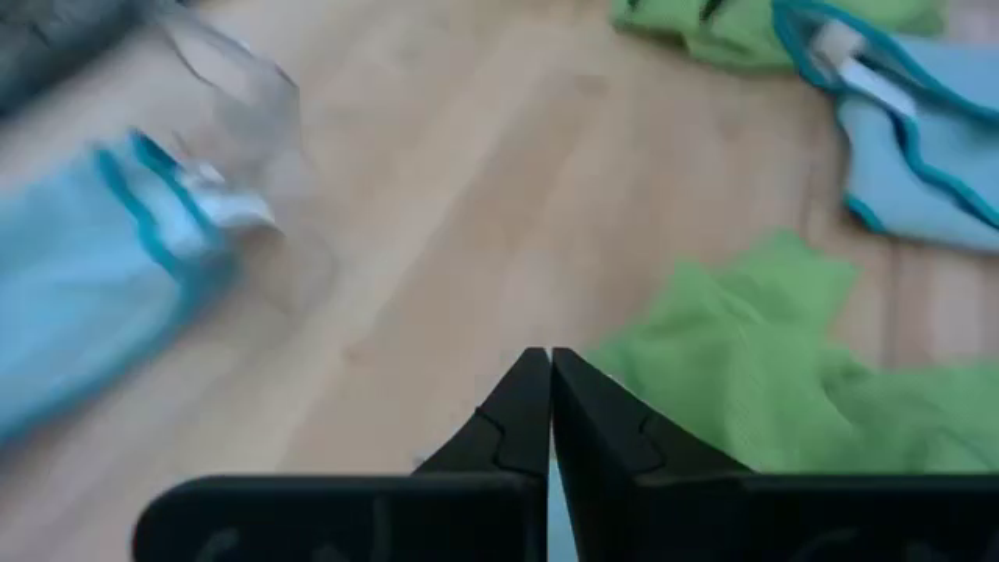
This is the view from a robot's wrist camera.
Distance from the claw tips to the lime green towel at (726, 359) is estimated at 12.3 cm.
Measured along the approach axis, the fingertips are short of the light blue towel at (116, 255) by 13.5 cm.
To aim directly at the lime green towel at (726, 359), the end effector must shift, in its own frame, down.
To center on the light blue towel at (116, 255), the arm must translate left.
